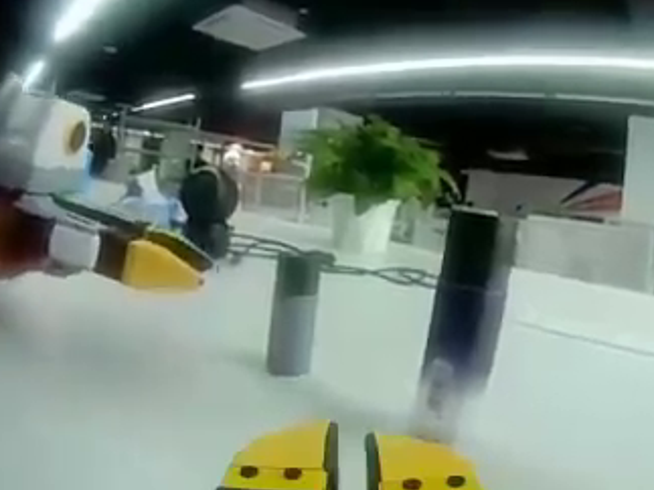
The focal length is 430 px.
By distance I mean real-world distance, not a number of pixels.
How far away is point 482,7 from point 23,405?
3.777 metres

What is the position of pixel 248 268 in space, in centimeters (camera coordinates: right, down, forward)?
(-11.4, 3.4, 61.4)

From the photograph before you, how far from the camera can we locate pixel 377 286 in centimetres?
61.8

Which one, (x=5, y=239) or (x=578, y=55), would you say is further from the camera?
(x=578, y=55)

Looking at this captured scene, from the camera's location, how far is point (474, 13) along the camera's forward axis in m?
3.117

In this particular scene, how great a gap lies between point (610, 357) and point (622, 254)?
3.399ft

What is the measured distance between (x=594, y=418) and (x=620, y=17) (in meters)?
3.711

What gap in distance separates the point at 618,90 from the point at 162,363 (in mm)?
5185

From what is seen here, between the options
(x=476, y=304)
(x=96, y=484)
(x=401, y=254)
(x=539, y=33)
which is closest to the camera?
(x=96, y=484)

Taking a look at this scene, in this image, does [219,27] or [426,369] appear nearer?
[426,369]

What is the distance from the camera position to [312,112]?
4.918 m

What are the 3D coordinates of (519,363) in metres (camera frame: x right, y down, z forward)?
(0.161, 0.103, 0.329)

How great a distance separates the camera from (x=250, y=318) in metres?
0.387

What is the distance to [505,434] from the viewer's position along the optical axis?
0.676ft

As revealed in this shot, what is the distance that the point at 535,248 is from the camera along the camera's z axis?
4.481ft

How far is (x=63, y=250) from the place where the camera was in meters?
0.232

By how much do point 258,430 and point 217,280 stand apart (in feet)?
1.108

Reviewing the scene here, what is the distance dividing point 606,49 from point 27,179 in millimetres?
4315

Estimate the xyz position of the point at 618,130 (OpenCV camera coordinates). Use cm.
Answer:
(368.5, -142.0, 438.4)

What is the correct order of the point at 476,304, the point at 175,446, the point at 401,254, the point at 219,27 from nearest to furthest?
the point at 175,446, the point at 476,304, the point at 401,254, the point at 219,27

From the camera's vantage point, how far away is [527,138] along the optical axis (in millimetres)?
4937

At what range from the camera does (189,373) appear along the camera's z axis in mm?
245
